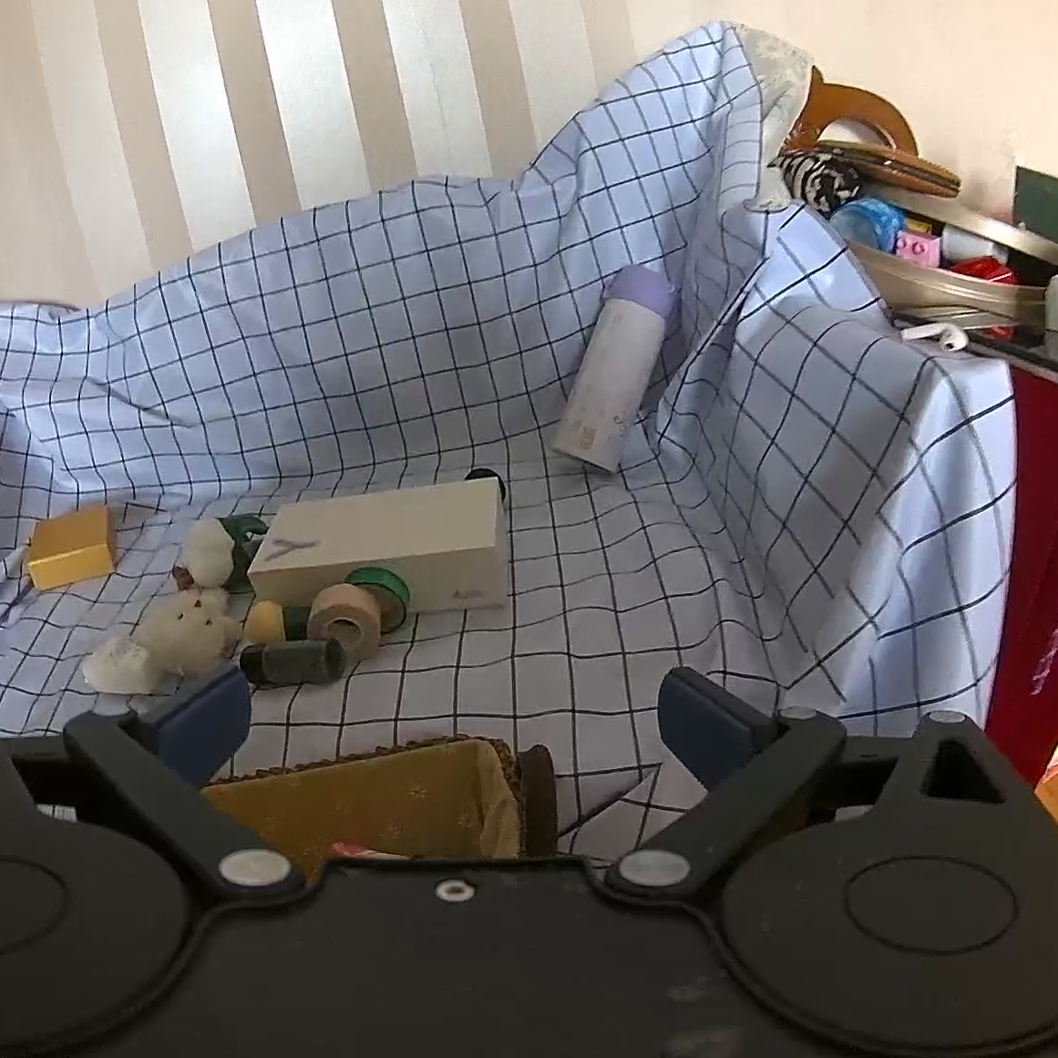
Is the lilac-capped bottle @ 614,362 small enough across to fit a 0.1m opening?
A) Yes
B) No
A
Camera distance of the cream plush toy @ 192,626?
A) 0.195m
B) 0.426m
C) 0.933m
B
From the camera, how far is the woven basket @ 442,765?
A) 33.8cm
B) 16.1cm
A
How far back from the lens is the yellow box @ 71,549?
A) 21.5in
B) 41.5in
A
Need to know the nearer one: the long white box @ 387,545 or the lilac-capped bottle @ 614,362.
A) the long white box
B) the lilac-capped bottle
A
